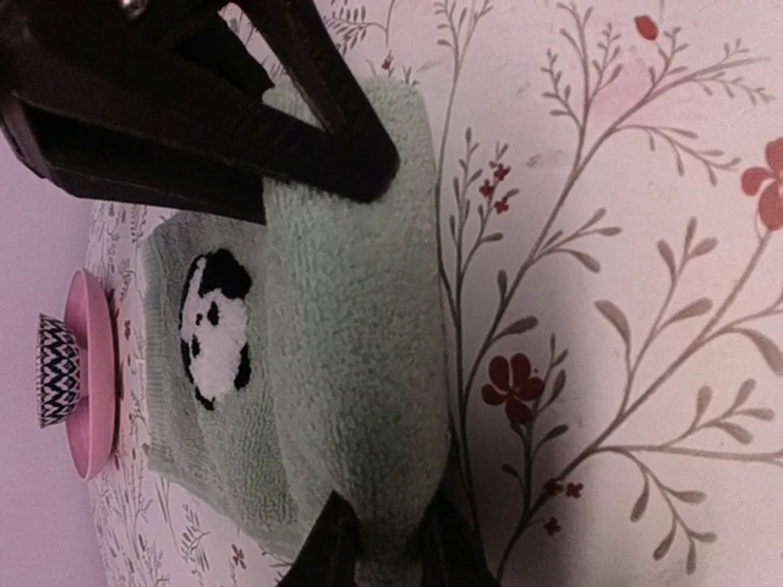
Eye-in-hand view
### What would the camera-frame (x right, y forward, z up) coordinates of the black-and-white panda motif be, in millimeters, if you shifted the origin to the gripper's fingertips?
(-62, 45, 43)

